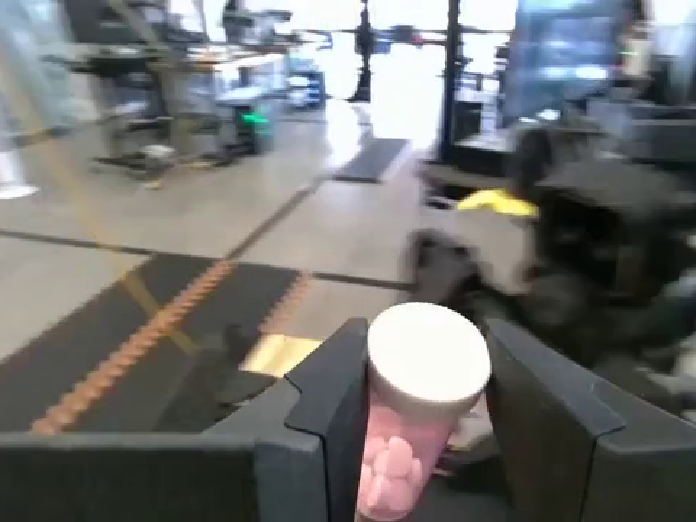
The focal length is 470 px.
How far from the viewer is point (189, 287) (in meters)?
2.469

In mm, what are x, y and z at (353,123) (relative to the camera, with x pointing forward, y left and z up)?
(5311, -66, 1540)

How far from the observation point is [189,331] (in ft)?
7.041

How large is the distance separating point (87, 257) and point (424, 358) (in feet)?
10.231

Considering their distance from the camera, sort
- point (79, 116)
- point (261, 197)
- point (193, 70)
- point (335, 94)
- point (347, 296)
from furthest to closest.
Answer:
1. point (335, 94)
2. point (79, 116)
3. point (193, 70)
4. point (261, 197)
5. point (347, 296)

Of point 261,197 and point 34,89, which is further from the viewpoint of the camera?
point 34,89

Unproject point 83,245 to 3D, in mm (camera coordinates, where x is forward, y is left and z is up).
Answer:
(2932, 1589, 91)

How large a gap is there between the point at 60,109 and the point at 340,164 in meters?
2.713

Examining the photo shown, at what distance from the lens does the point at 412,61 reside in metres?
5.180

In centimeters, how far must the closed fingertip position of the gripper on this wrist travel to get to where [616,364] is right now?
13.5

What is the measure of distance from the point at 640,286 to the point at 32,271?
3.094m

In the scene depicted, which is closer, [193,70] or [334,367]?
[334,367]

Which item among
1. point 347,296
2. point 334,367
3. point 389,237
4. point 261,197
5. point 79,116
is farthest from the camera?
point 79,116

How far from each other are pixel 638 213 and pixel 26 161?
524.5 centimetres

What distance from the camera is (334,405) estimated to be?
0.069 m

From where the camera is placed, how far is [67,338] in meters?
2.130

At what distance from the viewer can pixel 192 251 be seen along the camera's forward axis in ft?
9.313

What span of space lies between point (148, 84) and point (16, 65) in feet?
3.857

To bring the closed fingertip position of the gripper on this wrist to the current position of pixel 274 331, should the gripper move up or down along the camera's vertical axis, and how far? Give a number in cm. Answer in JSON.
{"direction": "down", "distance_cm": 29.4}

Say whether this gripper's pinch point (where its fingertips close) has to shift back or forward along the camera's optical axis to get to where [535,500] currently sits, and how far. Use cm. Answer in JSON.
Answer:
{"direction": "back", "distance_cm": 3.4}

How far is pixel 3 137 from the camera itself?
3.590 meters

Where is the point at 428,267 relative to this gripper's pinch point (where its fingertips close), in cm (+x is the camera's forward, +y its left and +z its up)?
(15.3, -2.8, 1.6)

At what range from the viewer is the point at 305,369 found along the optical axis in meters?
0.080

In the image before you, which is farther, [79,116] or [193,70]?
[79,116]

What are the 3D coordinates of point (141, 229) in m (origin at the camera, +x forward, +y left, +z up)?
(3.128, 1.329, 0.200)

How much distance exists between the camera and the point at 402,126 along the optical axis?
5157 millimetres

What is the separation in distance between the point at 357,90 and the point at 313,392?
564.4 cm
